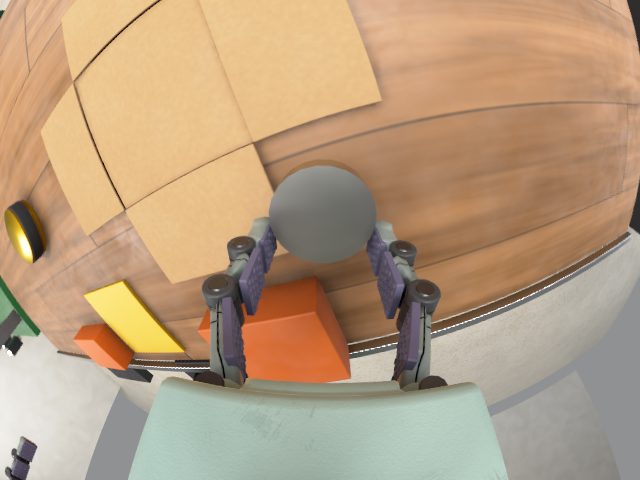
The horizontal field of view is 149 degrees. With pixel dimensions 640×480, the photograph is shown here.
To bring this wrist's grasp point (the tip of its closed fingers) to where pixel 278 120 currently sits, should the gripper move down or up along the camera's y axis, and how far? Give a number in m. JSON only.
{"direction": "up", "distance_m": 0.091}

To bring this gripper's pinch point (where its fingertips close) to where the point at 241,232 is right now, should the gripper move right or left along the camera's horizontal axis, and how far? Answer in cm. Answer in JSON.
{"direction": "left", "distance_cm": 7.0}

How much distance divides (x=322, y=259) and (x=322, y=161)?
5.8 cm

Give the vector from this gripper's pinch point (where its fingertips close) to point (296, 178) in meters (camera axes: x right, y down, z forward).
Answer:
(-0.013, -0.036, -0.017)

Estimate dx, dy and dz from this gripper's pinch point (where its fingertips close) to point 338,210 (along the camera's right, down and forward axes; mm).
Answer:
(9, -21, -8)

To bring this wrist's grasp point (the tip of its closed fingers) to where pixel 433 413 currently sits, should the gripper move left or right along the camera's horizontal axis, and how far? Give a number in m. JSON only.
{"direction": "right", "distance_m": 0.023}

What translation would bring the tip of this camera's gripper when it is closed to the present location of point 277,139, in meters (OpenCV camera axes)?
(-0.033, -0.081, 0.034)

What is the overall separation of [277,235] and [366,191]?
2.20 inches

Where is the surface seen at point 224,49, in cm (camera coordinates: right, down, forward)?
(-6.9, -13.7, 13.1)

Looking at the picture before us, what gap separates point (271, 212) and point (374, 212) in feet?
0.186

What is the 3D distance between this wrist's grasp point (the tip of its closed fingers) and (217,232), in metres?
0.118

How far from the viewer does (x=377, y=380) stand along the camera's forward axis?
6.492ft

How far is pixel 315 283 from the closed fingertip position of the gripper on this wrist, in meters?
0.096

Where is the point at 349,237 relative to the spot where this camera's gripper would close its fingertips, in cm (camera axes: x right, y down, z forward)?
(1.6, -0.6, 0.1)

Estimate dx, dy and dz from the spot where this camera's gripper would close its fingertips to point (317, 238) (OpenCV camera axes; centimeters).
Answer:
(-0.3, -0.6, 0.2)

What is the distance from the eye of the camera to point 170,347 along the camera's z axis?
31.7 centimetres

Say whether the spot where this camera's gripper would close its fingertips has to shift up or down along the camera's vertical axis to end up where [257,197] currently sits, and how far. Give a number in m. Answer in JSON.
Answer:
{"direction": "up", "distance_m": 0.039}

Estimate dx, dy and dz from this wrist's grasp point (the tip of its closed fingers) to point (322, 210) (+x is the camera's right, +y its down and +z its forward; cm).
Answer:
(0.0, -2.1, -0.7)

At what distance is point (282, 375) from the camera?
0.257m

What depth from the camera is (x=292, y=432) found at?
1.45 inches
